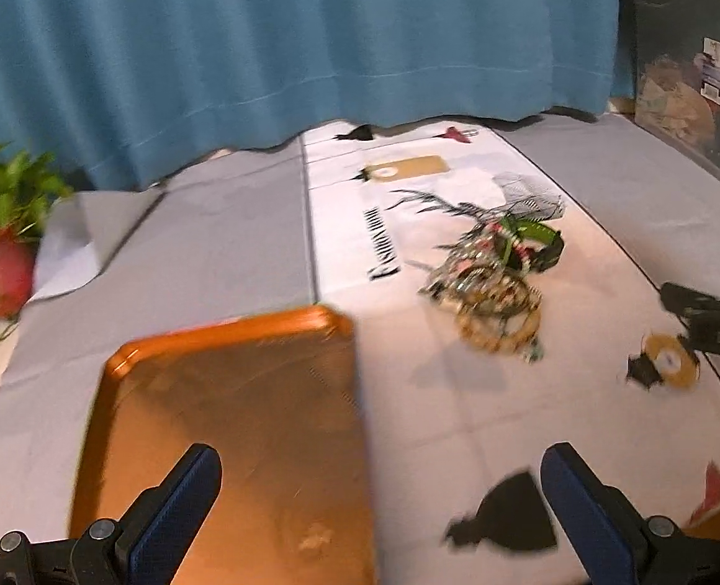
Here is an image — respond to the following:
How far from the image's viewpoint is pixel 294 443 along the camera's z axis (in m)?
0.244

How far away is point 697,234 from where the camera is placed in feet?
1.079

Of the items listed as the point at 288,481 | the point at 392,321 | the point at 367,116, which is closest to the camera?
the point at 288,481

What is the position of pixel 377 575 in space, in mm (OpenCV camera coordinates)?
(8, 155, 169)

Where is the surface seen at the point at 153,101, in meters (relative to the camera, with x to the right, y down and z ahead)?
(-0.347, -0.330, 0.518)

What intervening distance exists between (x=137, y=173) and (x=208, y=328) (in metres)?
0.439

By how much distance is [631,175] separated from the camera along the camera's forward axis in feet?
1.439

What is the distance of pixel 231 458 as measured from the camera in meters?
0.242

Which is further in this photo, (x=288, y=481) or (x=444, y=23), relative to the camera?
(x=444, y=23)

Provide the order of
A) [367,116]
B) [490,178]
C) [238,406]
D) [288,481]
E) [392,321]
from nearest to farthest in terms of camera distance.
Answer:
[288,481]
[238,406]
[392,321]
[490,178]
[367,116]

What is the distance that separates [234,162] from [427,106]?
339mm

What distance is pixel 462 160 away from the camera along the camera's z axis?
505 mm

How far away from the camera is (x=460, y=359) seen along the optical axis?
10.67 inches

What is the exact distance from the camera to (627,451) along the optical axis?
7.50 inches

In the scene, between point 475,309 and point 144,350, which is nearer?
point 475,309

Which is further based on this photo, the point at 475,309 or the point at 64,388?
the point at 64,388

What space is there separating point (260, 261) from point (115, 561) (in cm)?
36.6

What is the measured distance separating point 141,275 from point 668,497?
1.909 ft

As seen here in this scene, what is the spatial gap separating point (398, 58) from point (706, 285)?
0.510 meters

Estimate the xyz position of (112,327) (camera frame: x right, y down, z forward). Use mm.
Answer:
(-288, 33, 377)

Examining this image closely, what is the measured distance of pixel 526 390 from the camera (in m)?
0.241

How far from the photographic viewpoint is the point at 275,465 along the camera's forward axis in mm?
234

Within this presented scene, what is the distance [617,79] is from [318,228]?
2.280 feet
